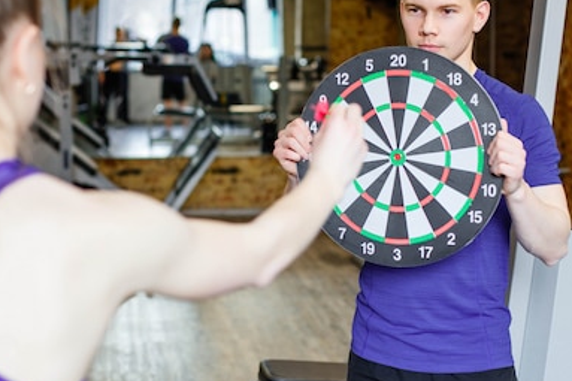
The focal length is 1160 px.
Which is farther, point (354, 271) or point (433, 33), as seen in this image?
point (354, 271)

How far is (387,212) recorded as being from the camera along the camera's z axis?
2.13 m

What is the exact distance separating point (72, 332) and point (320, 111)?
844 mm

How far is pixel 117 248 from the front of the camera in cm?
112

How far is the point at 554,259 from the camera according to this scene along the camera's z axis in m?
2.10

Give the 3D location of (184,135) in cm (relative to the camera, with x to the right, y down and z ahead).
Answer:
(-85, -46, 965)

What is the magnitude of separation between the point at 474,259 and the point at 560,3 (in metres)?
0.80

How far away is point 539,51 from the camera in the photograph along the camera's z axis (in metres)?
2.60

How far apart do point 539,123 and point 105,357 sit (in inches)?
144

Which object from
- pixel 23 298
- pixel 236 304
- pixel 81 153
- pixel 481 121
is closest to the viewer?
pixel 23 298

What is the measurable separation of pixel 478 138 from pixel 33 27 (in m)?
1.08

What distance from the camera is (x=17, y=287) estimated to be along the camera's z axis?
3.52 ft

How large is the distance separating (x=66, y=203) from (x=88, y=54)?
650cm

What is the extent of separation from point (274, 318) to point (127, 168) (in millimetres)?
3676

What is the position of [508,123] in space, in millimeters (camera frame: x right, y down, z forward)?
(408, -123, 2136)

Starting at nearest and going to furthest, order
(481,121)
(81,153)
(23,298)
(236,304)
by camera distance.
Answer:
(23,298) → (481,121) → (236,304) → (81,153)

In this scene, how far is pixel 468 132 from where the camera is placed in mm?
2054

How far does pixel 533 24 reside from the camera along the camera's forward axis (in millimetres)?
2650

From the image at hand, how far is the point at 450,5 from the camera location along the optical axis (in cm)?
213

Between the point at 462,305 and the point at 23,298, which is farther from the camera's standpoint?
the point at 462,305

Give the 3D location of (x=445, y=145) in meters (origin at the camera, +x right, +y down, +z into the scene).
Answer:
(0.29, -0.08, 2.09)

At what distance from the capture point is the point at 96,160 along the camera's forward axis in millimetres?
9453

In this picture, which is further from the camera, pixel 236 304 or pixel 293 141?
pixel 236 304
